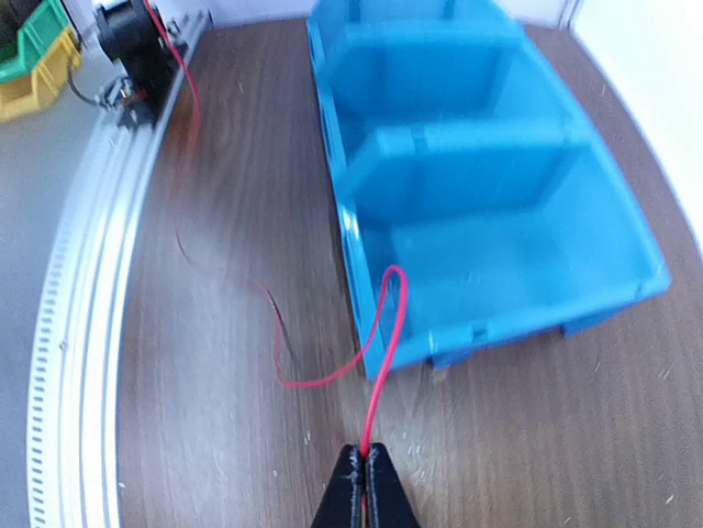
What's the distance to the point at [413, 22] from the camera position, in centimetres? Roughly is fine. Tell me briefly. Roughly 45 centimetres.
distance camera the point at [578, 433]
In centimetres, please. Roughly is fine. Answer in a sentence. I'd estimate 28 centimetres.
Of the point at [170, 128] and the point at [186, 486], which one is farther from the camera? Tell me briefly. The point at [170, 128], I'd say.
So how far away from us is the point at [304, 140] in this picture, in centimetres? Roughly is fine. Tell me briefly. Close to 41 centimetres.
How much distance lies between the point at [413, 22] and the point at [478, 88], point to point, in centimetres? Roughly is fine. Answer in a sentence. It's about 15 centimetres.
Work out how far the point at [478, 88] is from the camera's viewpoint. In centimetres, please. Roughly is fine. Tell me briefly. Somewhere near 40 centimetres.
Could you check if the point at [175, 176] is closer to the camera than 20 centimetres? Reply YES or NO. NO
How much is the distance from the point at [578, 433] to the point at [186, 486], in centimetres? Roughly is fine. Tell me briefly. Roughly 35 centimetres in a straight line.
